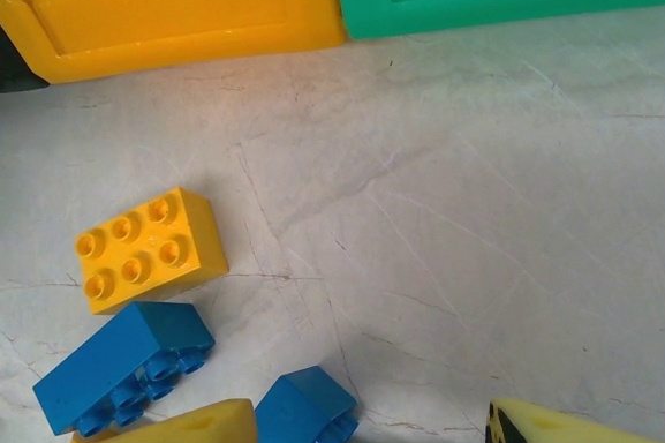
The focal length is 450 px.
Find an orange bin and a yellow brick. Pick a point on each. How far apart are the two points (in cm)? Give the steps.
Orange bin: pixel (173, 14), depth ≈ 14.7 cm
Yellow brick: pixel (148, 248), depth ≈ 16.2 cm
Gap across the image ≈ 7.8 cm
Depth gap = 16.2 − 14.7 = 1.5 cm
Distance = √(gap across the image² + depth gap²) = √(7.8² + 1.5²) = 7.9 cm
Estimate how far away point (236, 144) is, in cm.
18.1
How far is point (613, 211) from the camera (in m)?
0.144
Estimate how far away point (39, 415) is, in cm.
18.6
